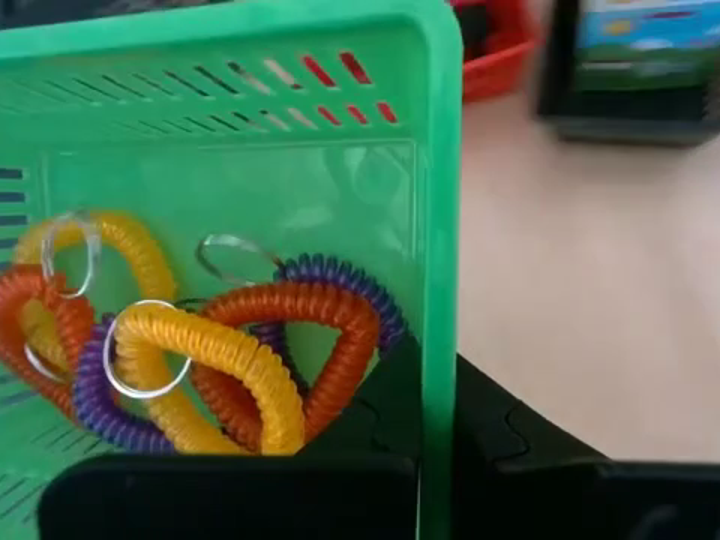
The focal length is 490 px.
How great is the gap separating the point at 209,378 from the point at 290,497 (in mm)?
119

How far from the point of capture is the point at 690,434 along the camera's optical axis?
263mm

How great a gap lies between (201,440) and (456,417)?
0.324ft

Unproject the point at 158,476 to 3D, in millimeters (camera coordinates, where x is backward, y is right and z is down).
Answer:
(-36, -15, 15)

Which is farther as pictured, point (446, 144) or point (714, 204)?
point (714, 204)

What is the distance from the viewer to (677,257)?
284 mm

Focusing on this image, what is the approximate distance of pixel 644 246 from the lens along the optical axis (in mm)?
291

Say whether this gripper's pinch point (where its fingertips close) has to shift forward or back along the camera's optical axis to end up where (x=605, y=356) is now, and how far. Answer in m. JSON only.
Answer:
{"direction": "forward", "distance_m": 0.176}

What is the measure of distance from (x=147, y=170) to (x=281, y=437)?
10.7 centimetres

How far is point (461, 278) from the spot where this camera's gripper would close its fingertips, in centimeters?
22.1

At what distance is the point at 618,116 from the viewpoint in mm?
310

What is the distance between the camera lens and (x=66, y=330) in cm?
16.2

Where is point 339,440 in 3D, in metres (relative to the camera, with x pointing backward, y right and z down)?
(-0.062, -0.003, 0.022)

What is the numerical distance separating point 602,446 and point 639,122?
0.624 feet

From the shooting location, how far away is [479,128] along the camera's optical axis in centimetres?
34.2

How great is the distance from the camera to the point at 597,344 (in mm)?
288

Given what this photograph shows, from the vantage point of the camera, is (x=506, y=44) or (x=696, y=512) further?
(x=506, y=44)

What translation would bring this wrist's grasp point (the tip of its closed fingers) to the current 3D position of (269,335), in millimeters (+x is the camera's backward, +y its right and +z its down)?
(-43, -41, 0)

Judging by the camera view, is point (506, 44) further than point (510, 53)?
Yes

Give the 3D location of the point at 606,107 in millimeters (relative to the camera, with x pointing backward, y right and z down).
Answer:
(-313, 161, -106)

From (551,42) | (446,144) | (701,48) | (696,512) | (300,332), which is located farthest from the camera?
(551,42)

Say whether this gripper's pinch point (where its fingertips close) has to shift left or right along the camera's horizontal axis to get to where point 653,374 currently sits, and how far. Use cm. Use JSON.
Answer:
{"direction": "right", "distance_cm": 15.7}

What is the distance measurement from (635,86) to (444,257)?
0.976ft

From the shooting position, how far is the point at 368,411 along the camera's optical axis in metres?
0.07

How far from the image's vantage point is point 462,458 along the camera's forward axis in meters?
0.07

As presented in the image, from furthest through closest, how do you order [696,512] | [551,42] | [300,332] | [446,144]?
[551,42]
[300,332]
[446,144]
[696,512]

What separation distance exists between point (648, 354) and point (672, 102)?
0.523 feet
